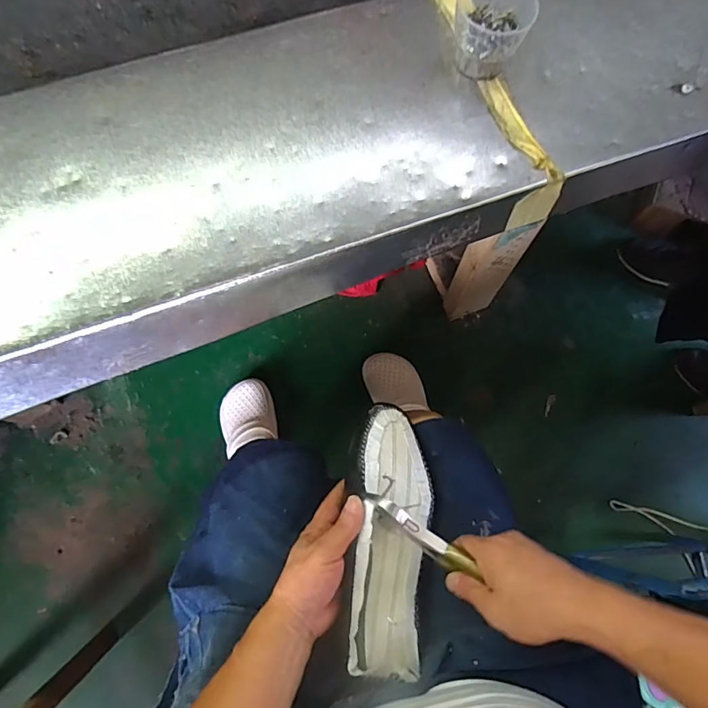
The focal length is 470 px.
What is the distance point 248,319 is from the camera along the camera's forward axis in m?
0.386

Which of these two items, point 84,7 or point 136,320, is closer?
point 136,320

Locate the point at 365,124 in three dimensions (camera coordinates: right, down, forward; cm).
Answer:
(1.1, -18.9, 41.1)

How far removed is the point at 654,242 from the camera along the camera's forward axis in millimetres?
1174

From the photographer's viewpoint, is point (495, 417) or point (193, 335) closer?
point (193, 335)

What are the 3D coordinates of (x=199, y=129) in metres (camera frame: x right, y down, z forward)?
(-0.124, -0.181, 0.410)

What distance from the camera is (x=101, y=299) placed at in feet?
1.204

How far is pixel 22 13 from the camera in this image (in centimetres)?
50.8

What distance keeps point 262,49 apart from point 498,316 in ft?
2.558

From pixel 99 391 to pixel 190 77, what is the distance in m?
0.821

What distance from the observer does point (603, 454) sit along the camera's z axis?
1021 mm

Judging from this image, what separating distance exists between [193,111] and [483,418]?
2.594 ft

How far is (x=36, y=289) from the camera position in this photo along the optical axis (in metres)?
0.369

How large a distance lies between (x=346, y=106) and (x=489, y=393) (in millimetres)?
767

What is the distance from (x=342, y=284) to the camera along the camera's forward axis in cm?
40.5

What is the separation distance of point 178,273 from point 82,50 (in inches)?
10.99

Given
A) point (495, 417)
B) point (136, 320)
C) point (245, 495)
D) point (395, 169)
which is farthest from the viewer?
point (495, 417)

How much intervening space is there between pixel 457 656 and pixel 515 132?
456 mm

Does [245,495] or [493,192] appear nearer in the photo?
[493,192]

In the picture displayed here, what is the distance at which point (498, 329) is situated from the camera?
107.0 centimetres

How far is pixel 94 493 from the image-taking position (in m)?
0.994

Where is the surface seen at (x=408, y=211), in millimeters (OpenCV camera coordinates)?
(44, -111, 385)

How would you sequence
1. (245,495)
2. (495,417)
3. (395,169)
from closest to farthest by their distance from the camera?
(395,169), (245,495), (495,417)
